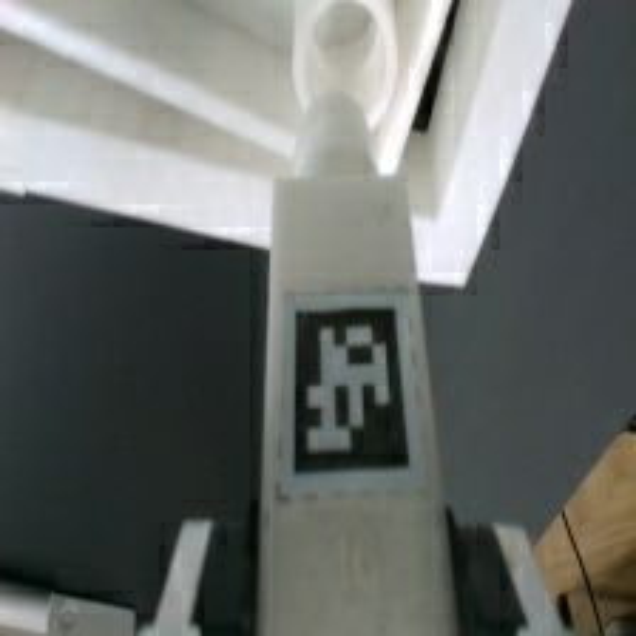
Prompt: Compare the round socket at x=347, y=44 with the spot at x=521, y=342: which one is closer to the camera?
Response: The round socket at x=347, y=44

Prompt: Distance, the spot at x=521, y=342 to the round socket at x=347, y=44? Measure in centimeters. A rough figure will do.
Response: Roughly 15 cm

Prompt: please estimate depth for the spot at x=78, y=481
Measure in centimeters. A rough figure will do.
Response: Roughly 32 cm

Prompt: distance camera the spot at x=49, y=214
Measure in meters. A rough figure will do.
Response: Roughly 0.21 m

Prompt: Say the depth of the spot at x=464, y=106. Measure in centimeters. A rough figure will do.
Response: Roughly 15 cm

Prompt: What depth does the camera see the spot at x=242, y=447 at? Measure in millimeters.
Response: Roughly 298 mm

